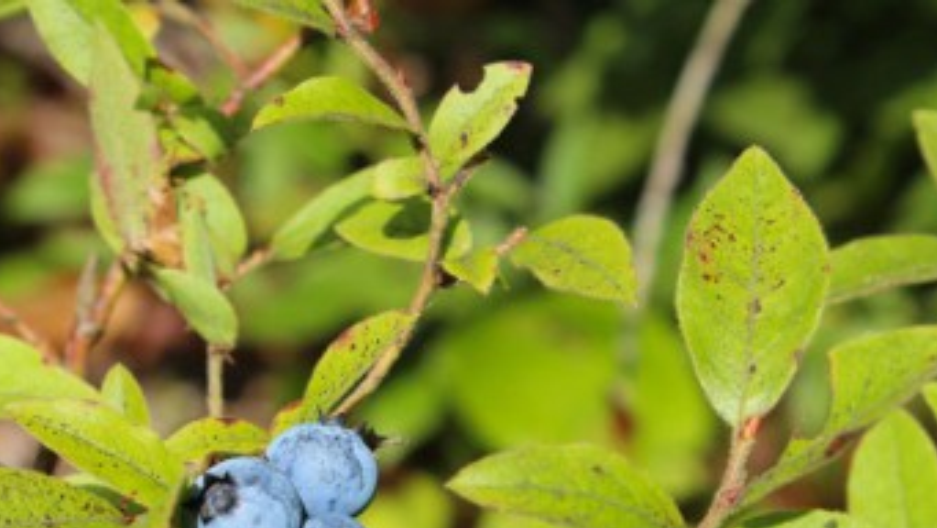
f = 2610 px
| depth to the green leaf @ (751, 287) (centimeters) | 20 |
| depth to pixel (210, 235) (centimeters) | 24 |
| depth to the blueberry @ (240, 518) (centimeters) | 19 |
